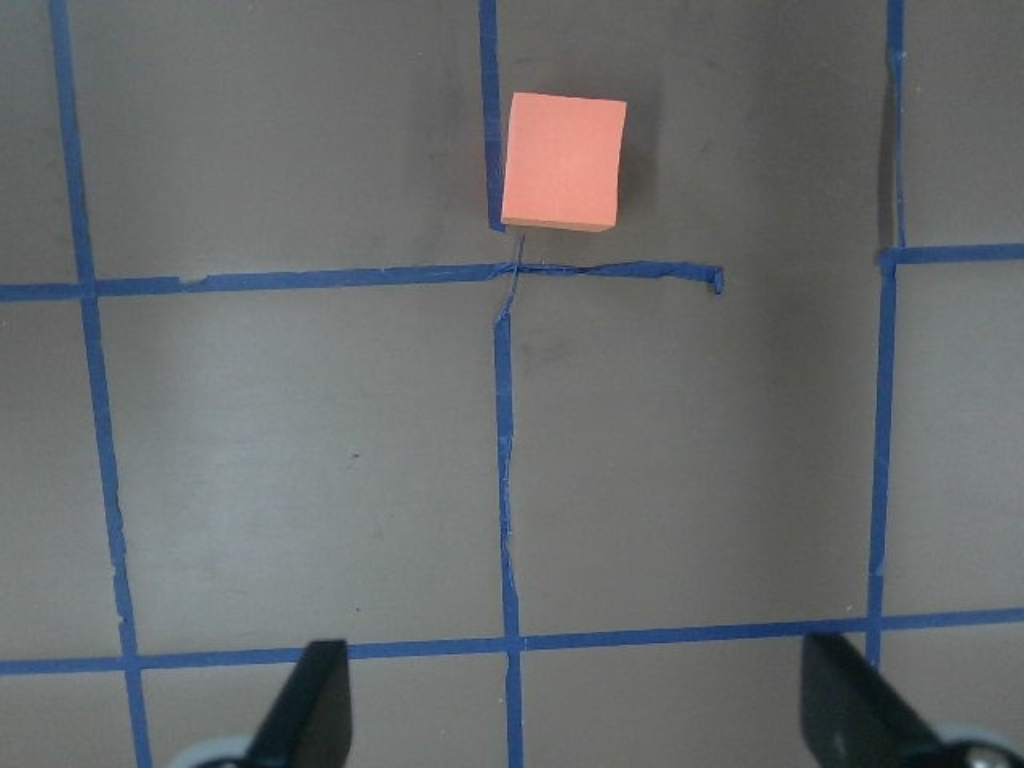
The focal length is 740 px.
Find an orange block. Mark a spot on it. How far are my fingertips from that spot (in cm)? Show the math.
Where the fingertips would meet: at (570, 654), depth ≈ 16.0 cm
Orange block: at (564, 140), depth ≈ 37.8 cm
Forward = object depth - fingertip depth = 37.8 - 16.0 = 21.8 cm
Right of the fingertips ≈ 1.3 cm
Down from the fingertips ≈ -18.3 cm
Straight-line distance = √(forward² + right² + down²) = √(21.8² + 1.3² + (-18.3)²) = 28.5 cm
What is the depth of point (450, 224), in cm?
44.1
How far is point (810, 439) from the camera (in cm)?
46.7
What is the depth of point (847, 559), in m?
0.479
